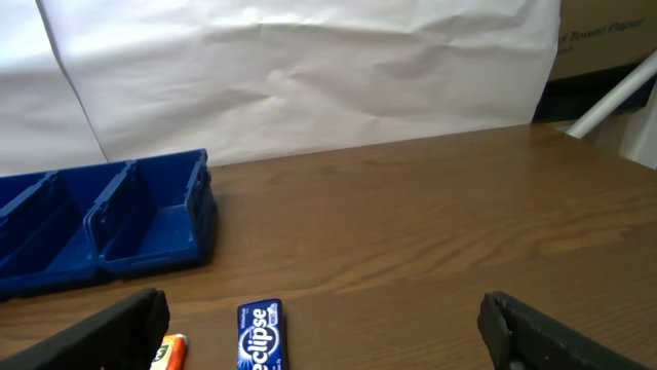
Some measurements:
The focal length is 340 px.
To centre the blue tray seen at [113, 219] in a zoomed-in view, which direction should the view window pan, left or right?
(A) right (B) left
(B)
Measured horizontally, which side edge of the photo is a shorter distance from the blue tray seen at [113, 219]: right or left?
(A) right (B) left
(B)
